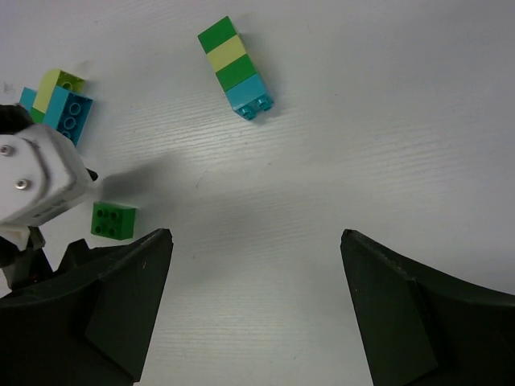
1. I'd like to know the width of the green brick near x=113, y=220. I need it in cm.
approximately 4.0 centimetres
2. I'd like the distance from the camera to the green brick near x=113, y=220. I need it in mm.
approximately 304 millimetres
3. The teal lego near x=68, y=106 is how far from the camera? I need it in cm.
approximately 31.8 centimetres
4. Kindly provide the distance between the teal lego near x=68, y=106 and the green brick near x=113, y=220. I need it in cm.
approximately 12.6 centimetres
